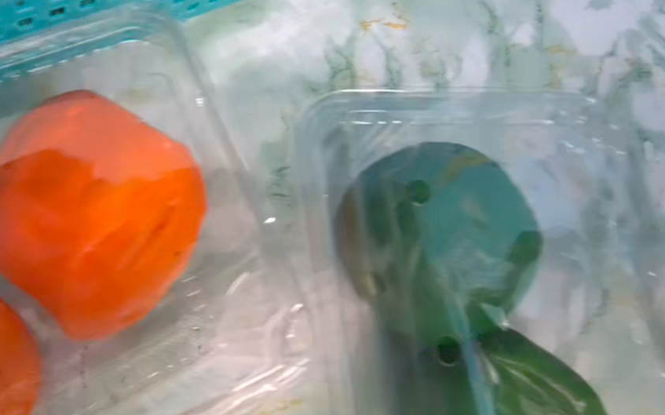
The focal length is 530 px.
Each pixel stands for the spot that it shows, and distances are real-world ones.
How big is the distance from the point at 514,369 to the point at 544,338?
0.272 feet

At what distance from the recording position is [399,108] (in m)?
0.284

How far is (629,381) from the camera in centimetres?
29.5

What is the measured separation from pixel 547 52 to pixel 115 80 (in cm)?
23.8

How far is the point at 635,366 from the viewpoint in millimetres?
299

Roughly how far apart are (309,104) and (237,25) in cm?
5.1

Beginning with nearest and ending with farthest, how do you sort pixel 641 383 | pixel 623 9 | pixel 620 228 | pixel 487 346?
1. pixel 487 346
2. pixel 641 383
3. pixel 620 228
4. pixel 623 9

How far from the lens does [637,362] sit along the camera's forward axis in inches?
11.82

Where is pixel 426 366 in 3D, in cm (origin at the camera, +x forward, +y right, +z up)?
(21.2, 3.2, -5.6)

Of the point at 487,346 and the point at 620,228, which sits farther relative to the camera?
the point at 620,228

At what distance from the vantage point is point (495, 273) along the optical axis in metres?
0.219

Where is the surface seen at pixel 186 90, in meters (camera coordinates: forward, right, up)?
(0.237, -0.067, 0.051)

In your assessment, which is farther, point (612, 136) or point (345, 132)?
point (612, 136)

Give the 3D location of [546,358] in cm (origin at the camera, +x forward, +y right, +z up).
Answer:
(21.5, 7.2, -5.1)

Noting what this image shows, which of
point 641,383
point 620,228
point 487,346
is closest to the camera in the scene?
point 487,346

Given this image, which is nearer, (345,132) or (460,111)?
(345,132)

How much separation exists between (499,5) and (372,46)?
0.086m

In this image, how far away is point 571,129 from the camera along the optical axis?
0.327 meters

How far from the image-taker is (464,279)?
0.709 ft

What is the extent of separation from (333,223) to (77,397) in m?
0.132

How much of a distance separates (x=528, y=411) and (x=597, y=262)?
13.0cm

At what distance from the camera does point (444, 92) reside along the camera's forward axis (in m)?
0.299

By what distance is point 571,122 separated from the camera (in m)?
0.328
